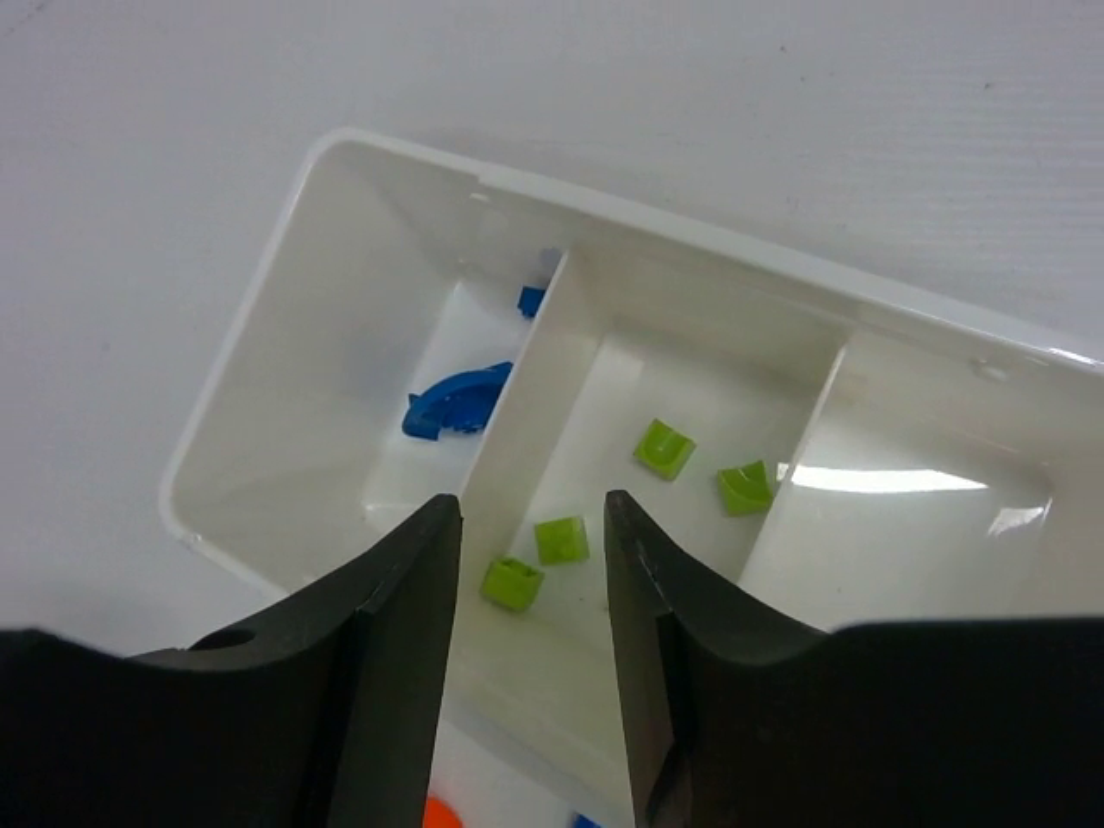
To pick up the green brick at pixel (561, 539), how wide is it across? Tell me briefly.

Around 0.7 inches, I'd say.

what depth is the green brick at pixel (561, 539) at
Tell me briefly.

About 9.9 inches from the camera.

